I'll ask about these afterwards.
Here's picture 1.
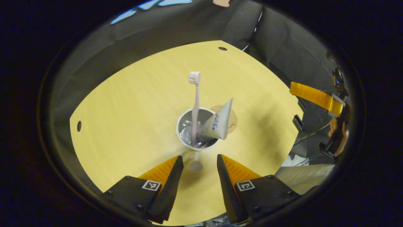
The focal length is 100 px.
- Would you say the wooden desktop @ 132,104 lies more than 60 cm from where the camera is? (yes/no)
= No.
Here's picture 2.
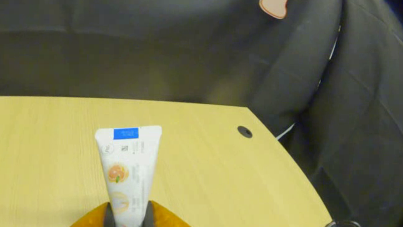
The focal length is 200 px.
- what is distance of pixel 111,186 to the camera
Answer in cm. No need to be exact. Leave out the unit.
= 10
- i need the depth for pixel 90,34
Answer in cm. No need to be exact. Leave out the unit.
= 45
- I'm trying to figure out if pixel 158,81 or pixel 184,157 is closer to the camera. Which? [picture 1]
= pixel 184,157
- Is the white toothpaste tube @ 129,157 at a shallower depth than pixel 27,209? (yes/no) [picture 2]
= Yes.
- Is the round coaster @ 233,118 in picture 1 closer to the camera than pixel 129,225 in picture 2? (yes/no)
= No.
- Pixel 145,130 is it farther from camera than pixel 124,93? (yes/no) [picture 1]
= No.
